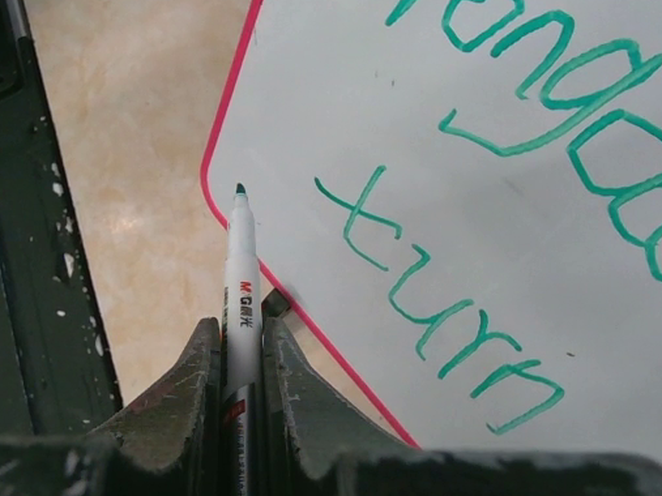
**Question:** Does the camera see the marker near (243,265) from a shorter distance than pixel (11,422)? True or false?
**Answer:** True.

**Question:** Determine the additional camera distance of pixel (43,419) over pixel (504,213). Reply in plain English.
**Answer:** It's 142 mm farther away.

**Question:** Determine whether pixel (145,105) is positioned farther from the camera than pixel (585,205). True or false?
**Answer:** True.

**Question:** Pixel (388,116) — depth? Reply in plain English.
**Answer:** Roughly 240 mm from the viewpoint.

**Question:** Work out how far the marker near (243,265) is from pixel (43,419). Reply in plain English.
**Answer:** It's about 299 mm.

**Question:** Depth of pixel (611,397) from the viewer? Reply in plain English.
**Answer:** About 220 mm.

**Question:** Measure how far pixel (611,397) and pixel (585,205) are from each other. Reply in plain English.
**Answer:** 74 mm

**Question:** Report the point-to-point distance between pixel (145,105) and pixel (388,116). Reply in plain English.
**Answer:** Looks like 242 mm.

